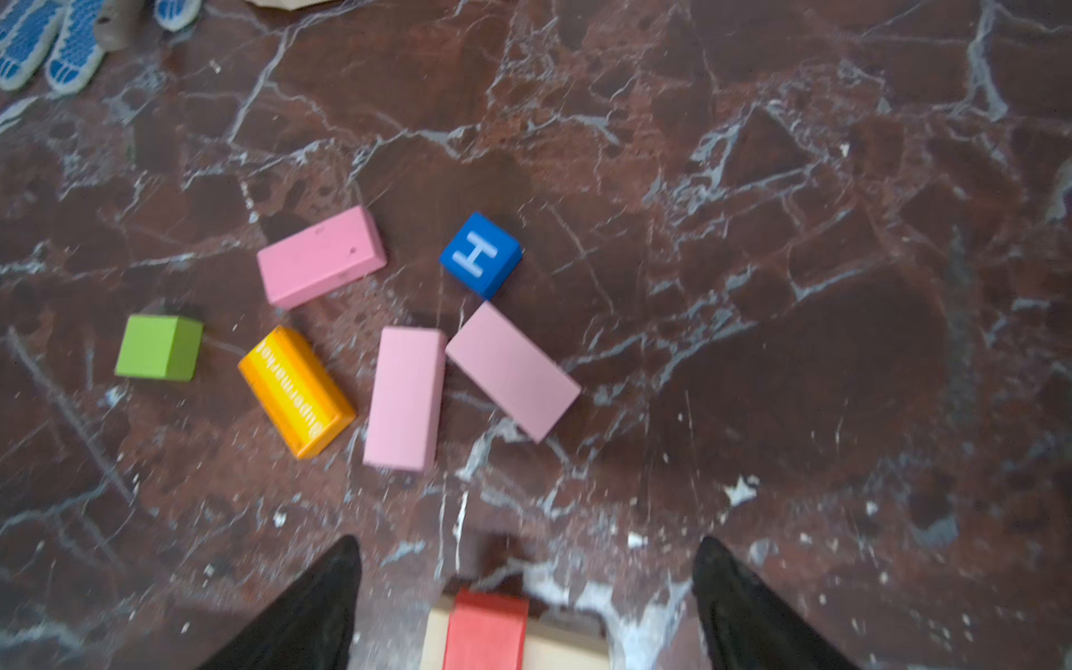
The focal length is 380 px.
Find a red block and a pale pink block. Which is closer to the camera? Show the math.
Red block: at (486, 629), depth ~ 14.3 cm
Pale pink block: at (407, 387), depth ~ 17.7 cm
Comparison: 14.3 < 17.7
Answer: red block
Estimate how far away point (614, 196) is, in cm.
19.9
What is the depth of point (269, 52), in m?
0.246
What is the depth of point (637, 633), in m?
0.161
